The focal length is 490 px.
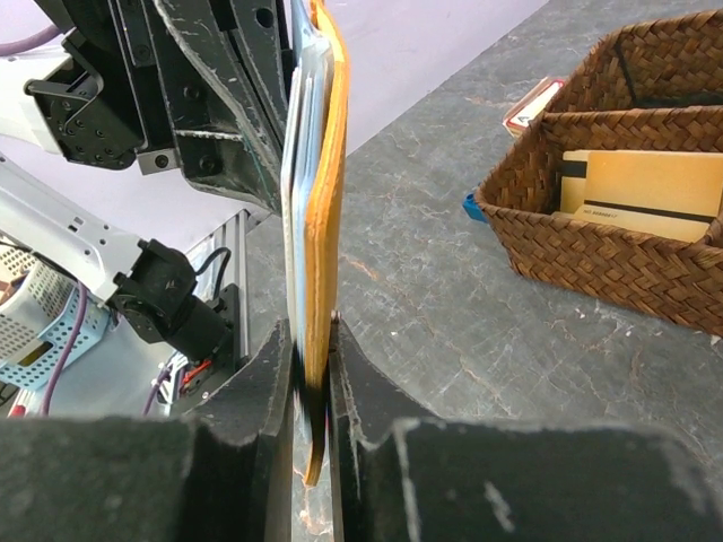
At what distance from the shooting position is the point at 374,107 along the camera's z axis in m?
0.767

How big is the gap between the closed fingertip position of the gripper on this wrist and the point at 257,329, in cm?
43.0

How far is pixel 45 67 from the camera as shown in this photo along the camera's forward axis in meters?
0.304

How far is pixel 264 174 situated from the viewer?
16.9 centimetres

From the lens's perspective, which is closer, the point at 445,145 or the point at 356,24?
the point at 445,145

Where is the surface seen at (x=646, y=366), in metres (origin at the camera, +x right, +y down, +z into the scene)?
(0.165, 0.055, 0.297)

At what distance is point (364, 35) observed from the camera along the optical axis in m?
0.705

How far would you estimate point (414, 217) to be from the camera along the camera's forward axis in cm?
52.6

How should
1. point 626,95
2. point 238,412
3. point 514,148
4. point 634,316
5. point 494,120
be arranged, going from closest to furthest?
point 238,412
point 634,316
point 514,148
point 626,95
point 494,120

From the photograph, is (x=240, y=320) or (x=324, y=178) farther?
(x=240, y=320)

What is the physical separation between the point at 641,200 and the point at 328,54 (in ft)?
1.035

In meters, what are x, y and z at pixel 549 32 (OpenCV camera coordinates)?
(0.227, -0.291, 0.614)

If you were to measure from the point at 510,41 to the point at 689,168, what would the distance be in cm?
41.4

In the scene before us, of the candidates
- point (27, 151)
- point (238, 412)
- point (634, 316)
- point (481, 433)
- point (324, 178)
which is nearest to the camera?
point (481, 433)

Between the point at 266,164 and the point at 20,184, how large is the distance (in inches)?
15.21

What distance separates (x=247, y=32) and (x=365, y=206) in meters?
0.425

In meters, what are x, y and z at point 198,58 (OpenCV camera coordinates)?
(-0.058, -0.075, 0.168)

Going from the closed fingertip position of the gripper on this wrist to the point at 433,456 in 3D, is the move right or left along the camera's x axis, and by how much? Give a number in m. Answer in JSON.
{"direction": "right", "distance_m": 0.020}

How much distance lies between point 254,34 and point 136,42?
53 millimetres

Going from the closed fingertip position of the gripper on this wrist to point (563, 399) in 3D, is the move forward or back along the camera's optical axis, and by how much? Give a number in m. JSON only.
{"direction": "forward", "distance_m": 0.163}

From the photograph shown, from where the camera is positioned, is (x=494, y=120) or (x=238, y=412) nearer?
(x=238, y=412)

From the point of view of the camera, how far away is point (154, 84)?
0.671ft

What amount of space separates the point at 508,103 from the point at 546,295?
0.929 ft

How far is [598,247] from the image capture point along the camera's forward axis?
0.295 m

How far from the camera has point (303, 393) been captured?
119 millimetres

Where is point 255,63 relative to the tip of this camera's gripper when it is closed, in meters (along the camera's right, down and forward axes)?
(-0.023, -0.092, 0.024)

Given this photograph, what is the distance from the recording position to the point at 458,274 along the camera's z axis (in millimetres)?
433
